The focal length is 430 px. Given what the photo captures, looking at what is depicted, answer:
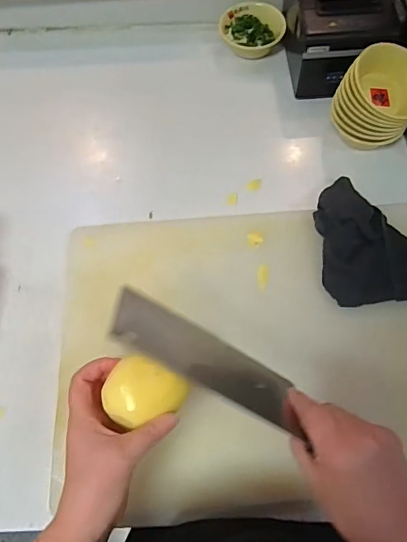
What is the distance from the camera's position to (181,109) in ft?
2.331

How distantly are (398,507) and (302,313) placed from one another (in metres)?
0.255

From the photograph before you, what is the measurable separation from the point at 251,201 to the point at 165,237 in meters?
0.137

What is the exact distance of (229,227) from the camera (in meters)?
0.598

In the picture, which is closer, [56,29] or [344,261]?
[344,261]

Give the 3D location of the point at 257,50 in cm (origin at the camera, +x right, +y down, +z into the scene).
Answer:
(9.2, -37.3, 70.7)

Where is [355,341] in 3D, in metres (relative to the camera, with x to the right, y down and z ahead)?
(0.186, 0.086, 0.533)

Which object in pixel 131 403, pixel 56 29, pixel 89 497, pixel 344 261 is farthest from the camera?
pixel 56 29

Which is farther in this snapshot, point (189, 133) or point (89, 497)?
point (189, 133)

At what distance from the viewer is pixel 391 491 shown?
0.320m

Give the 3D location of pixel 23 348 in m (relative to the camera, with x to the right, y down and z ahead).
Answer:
(-0.229, 0.097, 0.568)

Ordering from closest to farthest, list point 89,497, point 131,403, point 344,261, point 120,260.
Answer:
point 89,497 < point 131,403 < point 344,261 < point 120,260

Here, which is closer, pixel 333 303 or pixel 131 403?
pixel 131 403

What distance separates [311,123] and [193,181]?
21.2 cm

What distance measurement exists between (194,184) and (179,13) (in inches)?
13.00

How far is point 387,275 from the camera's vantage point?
20.96 inches

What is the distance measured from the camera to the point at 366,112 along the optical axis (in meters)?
0.604

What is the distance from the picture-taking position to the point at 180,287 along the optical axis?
1.937 feet

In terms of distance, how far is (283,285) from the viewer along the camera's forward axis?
561 mm

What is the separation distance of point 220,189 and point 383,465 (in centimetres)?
42.9

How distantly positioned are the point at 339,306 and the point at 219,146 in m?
0.315

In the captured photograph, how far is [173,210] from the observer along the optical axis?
631 millimetres

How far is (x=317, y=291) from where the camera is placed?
54.7 cm
